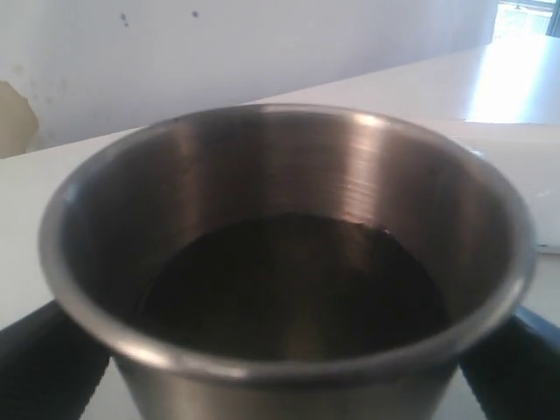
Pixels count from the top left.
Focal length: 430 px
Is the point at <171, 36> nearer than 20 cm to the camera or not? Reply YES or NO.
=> NO
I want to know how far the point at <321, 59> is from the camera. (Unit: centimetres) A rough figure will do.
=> 55
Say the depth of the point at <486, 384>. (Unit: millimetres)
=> 105
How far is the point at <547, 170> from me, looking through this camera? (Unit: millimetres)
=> 342
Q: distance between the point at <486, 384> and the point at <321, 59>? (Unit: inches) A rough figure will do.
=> 19
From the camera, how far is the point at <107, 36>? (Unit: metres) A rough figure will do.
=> 0.40
